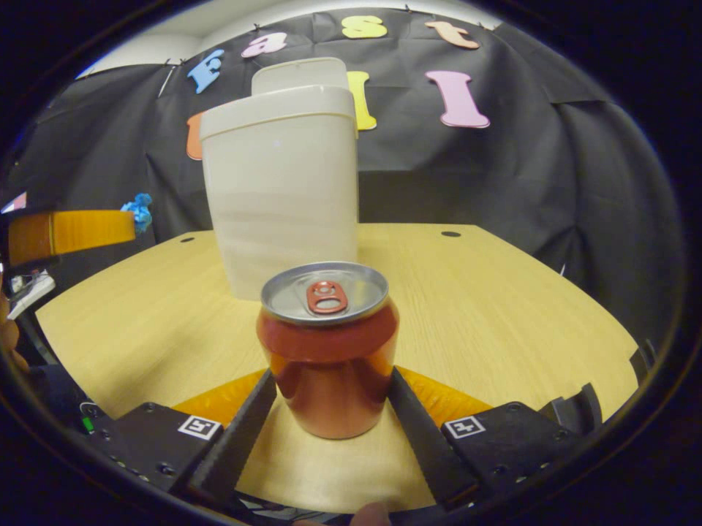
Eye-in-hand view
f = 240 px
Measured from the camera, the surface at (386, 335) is 0.095m away.
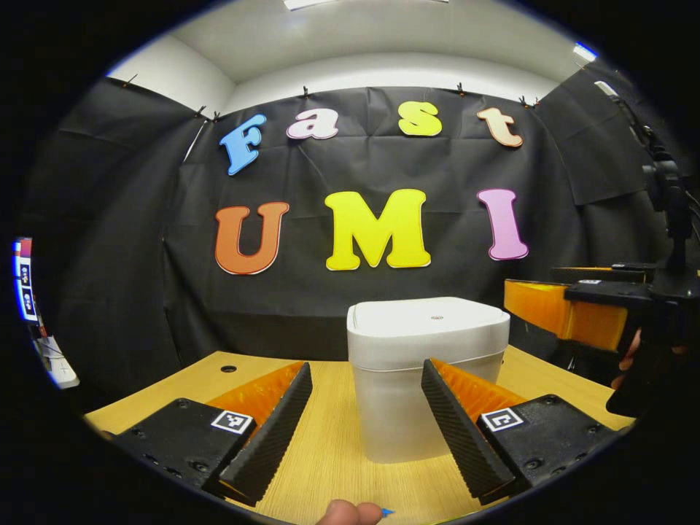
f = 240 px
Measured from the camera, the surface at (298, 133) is 0.807m away.
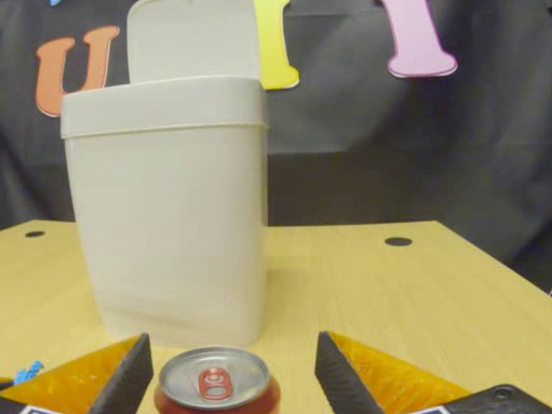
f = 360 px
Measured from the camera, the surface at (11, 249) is 0.595m away.
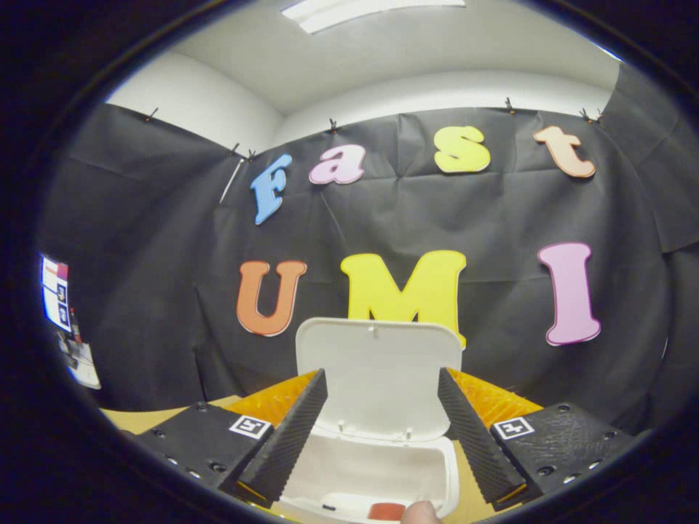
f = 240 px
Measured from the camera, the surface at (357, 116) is 1.251m away.
